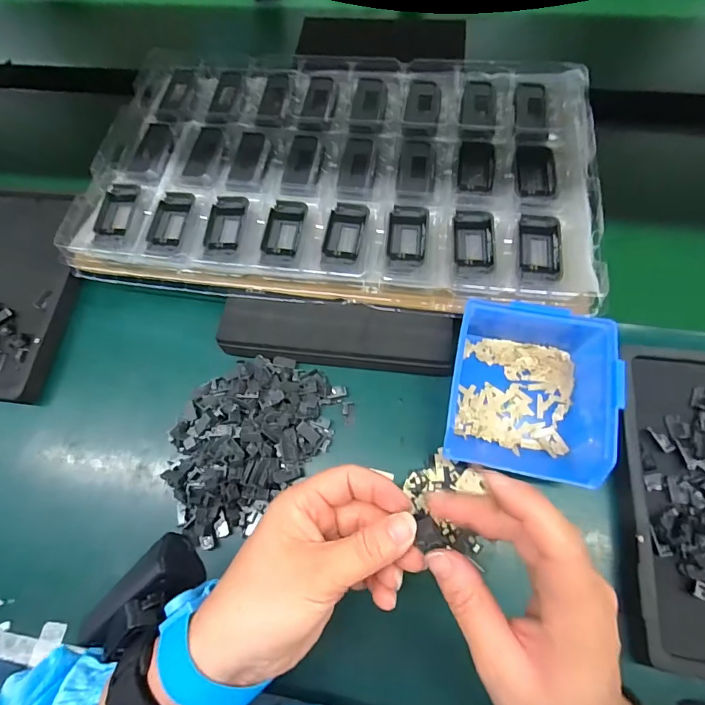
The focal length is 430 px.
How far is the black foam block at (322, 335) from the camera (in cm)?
40.4
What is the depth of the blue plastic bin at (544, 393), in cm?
36.3
